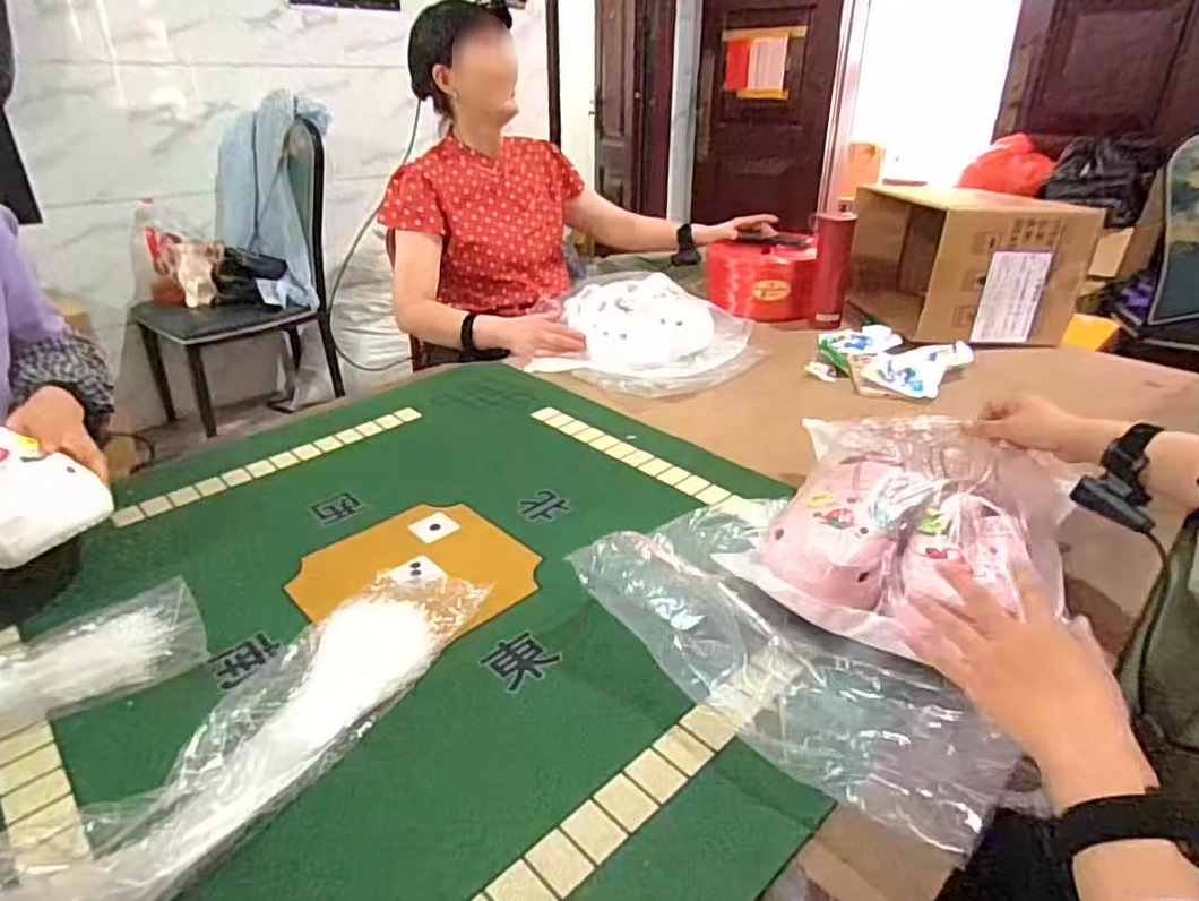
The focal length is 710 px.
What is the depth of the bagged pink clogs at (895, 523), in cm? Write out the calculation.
Edges: (714, 557), (1061, 554)
Physical size ~ 34.8 cm
Size in the image = sqrt((1061 - 714)**2 + (557 - 554)**2) = 347 px
Depth = focal length * physical size / size in the image = 710 * 34.8 / 347 = 71.2 cm
